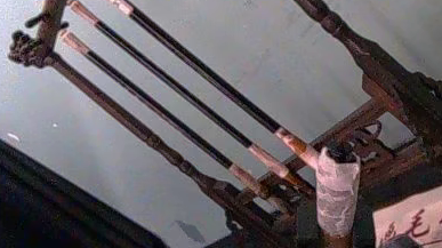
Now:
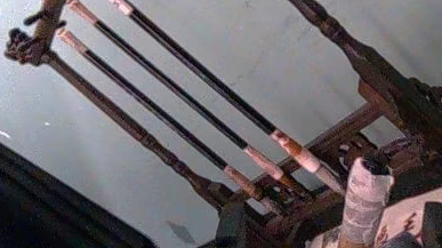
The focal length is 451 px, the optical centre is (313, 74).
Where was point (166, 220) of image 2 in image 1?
[175, 219]
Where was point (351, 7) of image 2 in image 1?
[354, 2]
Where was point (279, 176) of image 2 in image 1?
[284, 174]
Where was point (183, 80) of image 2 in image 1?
[187, 79]
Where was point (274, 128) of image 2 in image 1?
[278, 126]
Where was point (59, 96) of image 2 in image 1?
[66, 98]
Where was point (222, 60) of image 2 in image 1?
[226, 58]
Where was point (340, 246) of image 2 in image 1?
moved
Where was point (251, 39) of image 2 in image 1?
[255, 36]
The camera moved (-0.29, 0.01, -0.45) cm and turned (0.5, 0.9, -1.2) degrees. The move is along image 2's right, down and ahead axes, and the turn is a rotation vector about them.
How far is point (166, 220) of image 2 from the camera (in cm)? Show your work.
Same point in image 1: (175, 219)
Lens distortion: small
With the camera's turn undone = (175, 219) rotated by (-0.5, -0.9, 1.2) degrees = (164, 221)
Shift in x = 164 - 166 = -2 px, too small to triangulate
Estimated depth ≈ 87.0 cm
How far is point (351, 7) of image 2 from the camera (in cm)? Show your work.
Same point in image 1: (354, 2)
Lens distortion: small
With the camera's turn undone = (354, 2) rotated by (-0.5, -0.9, 1.2) degrees = (348, 7)
Shift in x = 348 - 351 = -3 px, too small to triangulate
Estimated depth ≈ 40.0 cm
